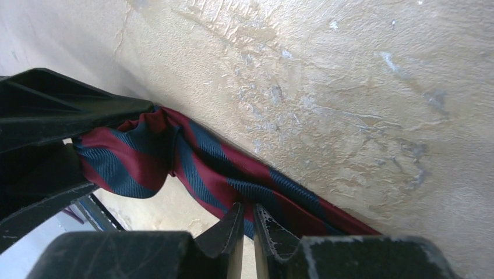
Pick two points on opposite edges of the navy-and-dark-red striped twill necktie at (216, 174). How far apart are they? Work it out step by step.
Physical size: about 15.3 cm
Edge pixels: (87, 133), (363, 222)
Size in pixels = sqrt((363 - 87)^2 + (222 - 133)^2) = 290 px
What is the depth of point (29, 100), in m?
0.147
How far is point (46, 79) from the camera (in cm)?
16.2
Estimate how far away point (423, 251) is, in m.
0.032
